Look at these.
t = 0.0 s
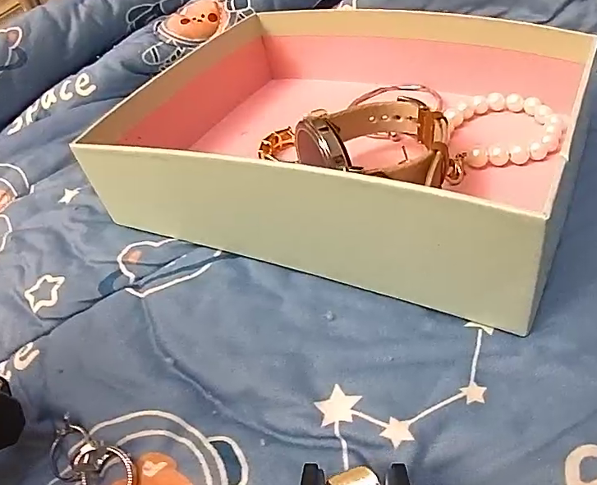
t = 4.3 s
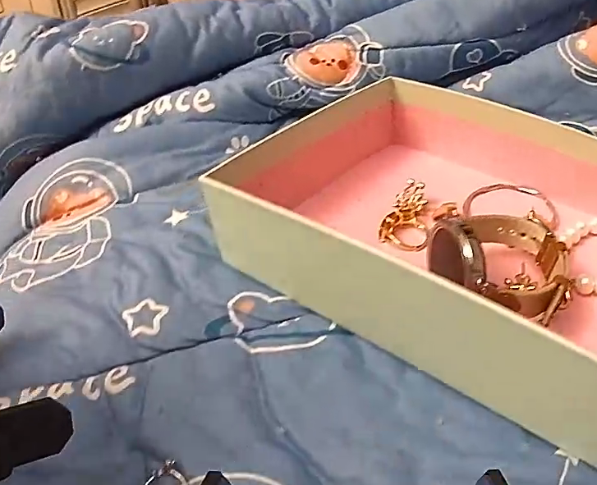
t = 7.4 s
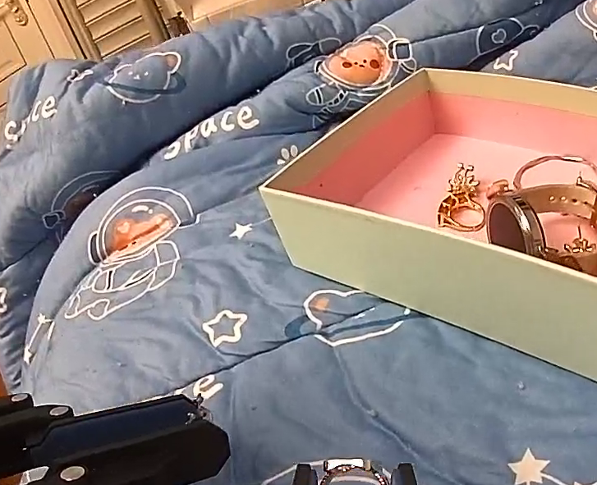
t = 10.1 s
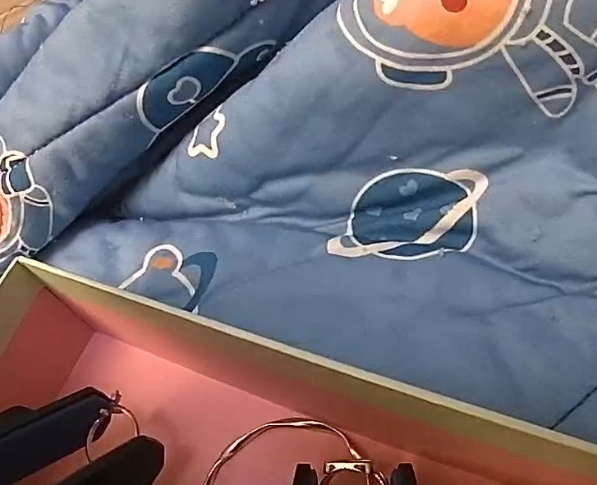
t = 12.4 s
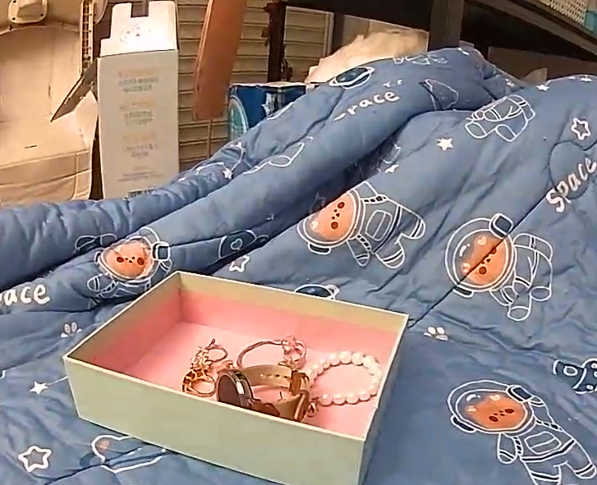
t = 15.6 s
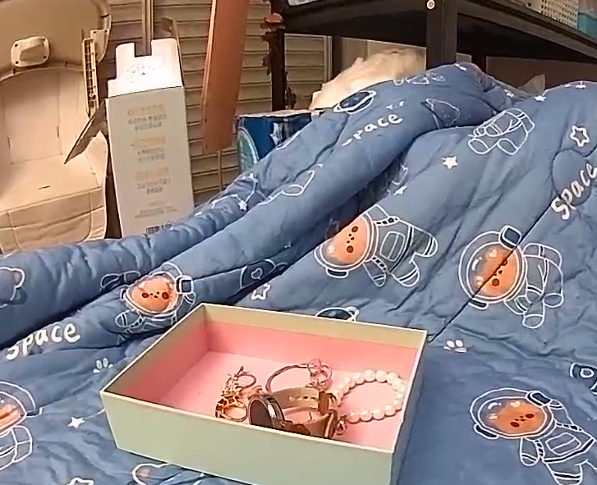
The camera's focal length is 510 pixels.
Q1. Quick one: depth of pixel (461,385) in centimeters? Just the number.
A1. 38.0

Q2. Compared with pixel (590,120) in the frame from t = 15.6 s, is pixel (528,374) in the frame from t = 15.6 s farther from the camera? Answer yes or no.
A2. No.

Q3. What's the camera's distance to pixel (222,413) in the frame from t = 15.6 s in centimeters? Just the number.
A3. 35.7

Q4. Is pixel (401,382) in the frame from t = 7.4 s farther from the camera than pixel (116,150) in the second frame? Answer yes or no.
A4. No.

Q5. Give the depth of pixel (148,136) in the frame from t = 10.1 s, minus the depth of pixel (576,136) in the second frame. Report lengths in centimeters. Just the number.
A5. -4.9

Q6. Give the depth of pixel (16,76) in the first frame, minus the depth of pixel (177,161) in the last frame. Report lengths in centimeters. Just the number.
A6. -41.2

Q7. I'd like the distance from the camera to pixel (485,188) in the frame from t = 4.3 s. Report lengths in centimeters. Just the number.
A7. 27.4

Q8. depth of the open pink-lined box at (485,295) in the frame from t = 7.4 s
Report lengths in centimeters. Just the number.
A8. 17.2

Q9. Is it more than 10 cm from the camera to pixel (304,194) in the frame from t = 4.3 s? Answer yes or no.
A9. Yes.

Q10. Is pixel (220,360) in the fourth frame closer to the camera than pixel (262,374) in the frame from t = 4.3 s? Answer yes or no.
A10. Yes.

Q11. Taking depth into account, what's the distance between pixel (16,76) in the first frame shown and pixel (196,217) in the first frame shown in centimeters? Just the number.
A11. 23.5

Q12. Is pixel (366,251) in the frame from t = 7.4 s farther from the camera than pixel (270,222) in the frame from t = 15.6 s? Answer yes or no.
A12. No.

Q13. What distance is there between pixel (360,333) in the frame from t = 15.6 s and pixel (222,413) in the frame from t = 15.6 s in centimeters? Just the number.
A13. 12.6

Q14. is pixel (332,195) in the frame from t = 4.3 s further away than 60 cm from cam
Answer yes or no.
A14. No.

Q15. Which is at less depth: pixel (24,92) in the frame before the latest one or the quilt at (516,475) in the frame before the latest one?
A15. quilt at (516,475) in the frame before the latest one

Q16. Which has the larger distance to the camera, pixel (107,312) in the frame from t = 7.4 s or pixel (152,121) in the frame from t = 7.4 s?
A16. pixel (152,121) in the frame from t = 7.4 s

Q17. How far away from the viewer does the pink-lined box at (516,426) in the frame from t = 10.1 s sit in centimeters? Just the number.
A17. 7.8

